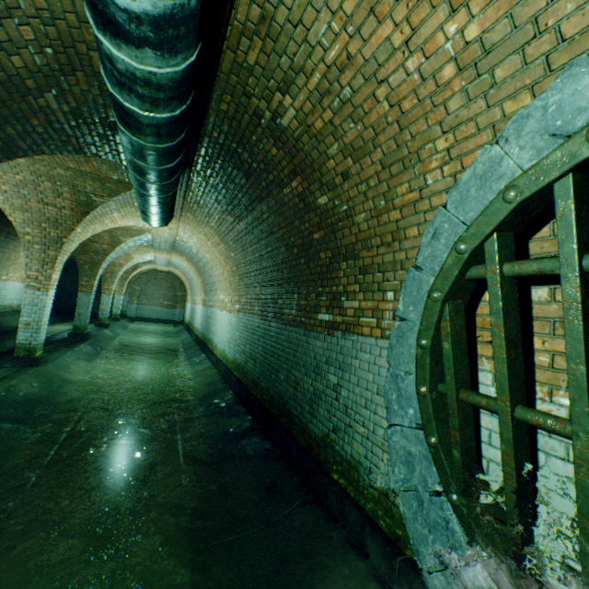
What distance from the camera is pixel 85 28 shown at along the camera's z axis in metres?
2.61

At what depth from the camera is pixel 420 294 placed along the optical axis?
2.17m

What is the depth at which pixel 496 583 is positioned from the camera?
61.8 inches

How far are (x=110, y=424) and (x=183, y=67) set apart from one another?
19.8 ft

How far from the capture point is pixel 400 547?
2412 mm

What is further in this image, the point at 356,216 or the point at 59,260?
the point at 59,260

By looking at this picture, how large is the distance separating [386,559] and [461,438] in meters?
1.47

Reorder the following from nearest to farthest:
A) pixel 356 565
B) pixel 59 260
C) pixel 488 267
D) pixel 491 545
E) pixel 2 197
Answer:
pixel 488 267 < pixel 491 545 < pixel 356 565 < pixel 2 197 < pixel 59 260

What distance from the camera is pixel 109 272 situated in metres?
16.1

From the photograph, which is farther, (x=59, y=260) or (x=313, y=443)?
(x=59, y=260)

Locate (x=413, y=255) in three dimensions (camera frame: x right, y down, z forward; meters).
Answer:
(1.04, -0.34, 2.58)

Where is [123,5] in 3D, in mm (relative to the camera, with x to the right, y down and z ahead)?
(-829, -1402, 1431)

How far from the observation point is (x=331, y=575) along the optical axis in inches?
98.0

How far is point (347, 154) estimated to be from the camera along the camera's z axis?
9.50 feet

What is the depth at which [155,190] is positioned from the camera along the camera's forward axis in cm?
388

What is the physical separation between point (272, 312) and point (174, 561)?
3.77m

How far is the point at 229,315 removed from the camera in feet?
30.7

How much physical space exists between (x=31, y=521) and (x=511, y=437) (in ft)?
14.8

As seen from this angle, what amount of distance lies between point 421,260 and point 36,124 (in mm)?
4668

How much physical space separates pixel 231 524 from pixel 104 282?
16.5m

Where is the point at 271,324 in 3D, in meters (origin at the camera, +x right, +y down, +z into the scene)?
(-0.46, 0.59, 5.83)

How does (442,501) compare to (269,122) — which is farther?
(269,122)

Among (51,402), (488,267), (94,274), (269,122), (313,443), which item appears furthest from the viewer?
(94,274)
